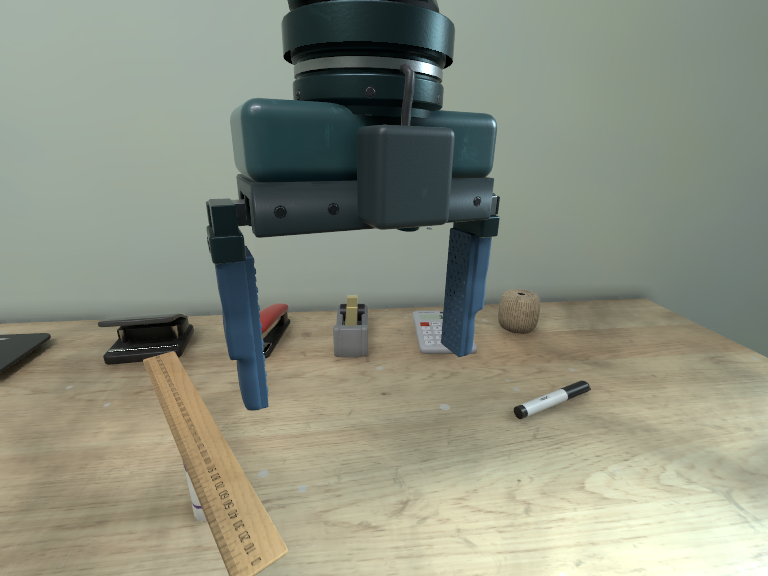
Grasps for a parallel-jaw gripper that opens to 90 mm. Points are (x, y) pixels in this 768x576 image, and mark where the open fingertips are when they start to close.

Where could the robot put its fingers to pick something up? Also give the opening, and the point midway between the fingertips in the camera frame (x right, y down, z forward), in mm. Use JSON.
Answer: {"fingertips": [[542, 391], [571, 412]], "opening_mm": 50, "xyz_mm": [242, 160, 535]}

